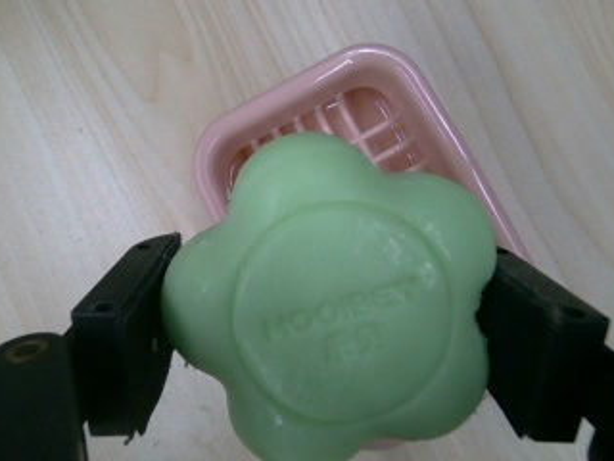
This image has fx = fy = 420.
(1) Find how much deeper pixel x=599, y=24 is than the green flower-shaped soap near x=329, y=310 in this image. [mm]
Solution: 111
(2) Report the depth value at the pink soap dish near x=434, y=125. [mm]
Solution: 140
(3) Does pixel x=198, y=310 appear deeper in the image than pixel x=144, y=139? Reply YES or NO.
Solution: NO.
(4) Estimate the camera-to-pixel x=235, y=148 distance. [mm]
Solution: 142
